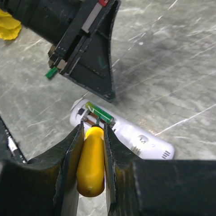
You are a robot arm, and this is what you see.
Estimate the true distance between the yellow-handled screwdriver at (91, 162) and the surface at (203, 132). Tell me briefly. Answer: Around 6.2 inches, point to point.
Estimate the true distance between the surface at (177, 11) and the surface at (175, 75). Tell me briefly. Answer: Around 4.7 inches, point to point.
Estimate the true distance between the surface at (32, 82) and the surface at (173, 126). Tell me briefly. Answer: Around 10.0 inches, point to point.
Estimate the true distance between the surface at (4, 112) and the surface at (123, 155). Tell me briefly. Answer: Around 11.9 inches, point to point.
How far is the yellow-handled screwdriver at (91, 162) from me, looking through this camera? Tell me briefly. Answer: Maybe 4.2 inches.
